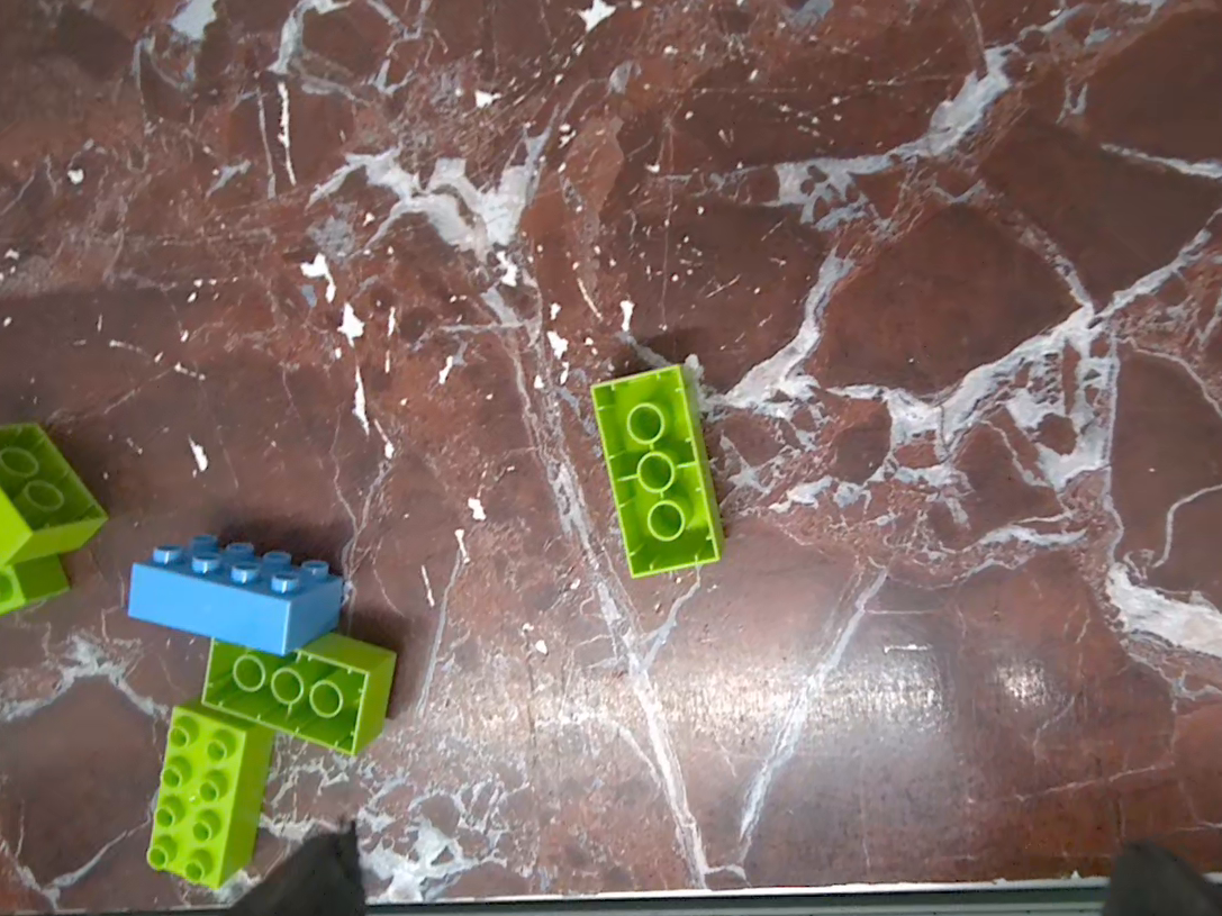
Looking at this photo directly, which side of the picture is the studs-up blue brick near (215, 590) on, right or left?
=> left
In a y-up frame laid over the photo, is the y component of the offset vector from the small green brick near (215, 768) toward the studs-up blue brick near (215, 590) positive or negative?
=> positive
